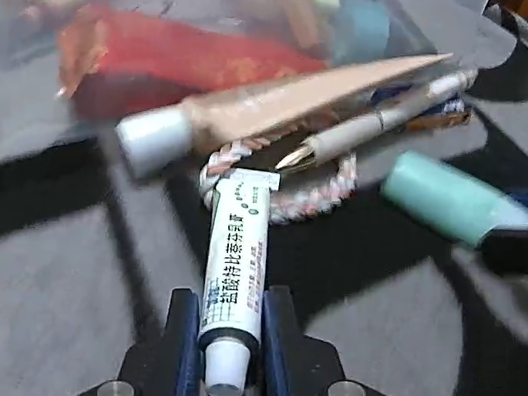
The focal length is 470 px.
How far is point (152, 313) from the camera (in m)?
0.14
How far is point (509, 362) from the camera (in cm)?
13.1
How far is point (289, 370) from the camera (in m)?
0.09
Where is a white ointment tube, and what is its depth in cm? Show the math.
Position in the image: (233, 273)
Endpoints: (204, 282), (264, 289)
Apparent span = sqrt((264 - 204)^2 + (289 - 282)^2) = 60 px
Physical span ≈ 1.6 cm
Distance from the camera = focal length * physical span / apparent span = 470 * 1.6 / 60 = 12.5 cm
